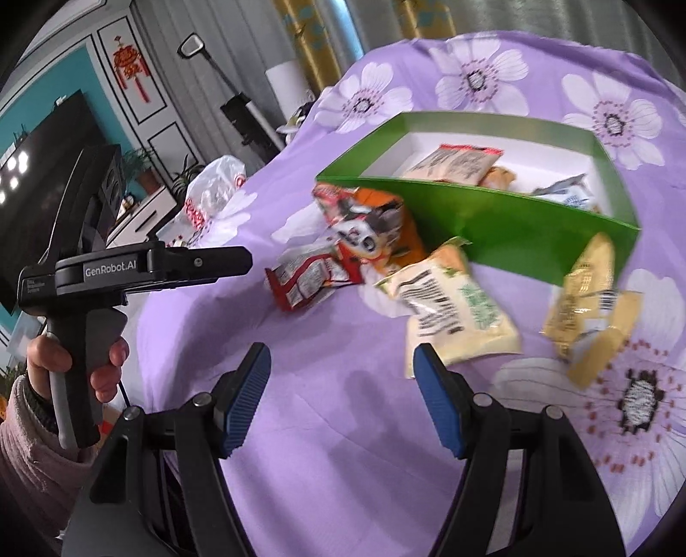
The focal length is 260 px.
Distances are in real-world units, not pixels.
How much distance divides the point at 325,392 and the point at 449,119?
34.9 cm

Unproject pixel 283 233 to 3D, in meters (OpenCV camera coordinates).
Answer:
(-0.075, -0.057, 0.314)

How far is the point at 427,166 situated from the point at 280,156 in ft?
1.396

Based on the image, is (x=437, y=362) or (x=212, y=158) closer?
(x=437, y=362)

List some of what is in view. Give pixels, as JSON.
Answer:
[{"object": "silvery packet", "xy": [566, 195]}, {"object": "crumpled gold packet", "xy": [588, 300]}]

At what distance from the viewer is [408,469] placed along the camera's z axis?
0.114m

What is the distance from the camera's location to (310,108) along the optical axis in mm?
671

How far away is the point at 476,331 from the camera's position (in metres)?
0.140

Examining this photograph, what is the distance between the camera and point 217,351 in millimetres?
212

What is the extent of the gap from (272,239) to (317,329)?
0.157 metres

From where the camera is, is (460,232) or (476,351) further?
(460,232)

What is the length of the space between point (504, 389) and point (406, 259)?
0.387 feet

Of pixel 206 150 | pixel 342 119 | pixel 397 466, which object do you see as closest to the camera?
pixel 397 466

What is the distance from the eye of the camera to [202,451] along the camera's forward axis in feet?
0.156

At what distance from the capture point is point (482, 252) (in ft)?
0.605

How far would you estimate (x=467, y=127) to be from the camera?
0.911ft

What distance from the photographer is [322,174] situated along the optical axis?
0.785 feet

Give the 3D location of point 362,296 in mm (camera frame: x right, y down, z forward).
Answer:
(15, 14, 214)
